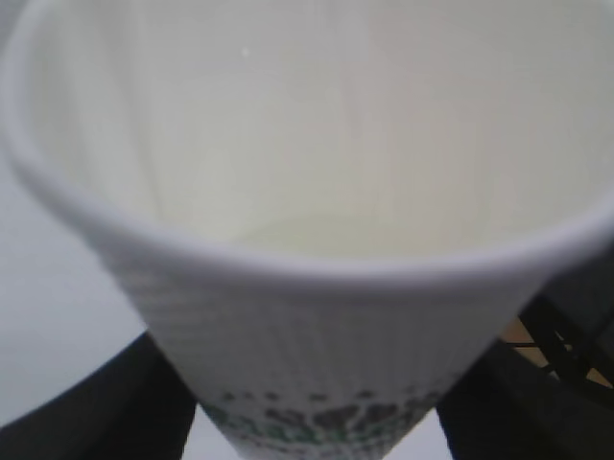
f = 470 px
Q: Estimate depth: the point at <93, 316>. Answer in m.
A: 0.388 metres
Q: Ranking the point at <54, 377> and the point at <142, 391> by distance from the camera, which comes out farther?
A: the point at <54, 377>
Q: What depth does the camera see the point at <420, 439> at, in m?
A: 0.305 metres
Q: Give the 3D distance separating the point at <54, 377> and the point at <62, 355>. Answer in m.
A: 0.018 metres
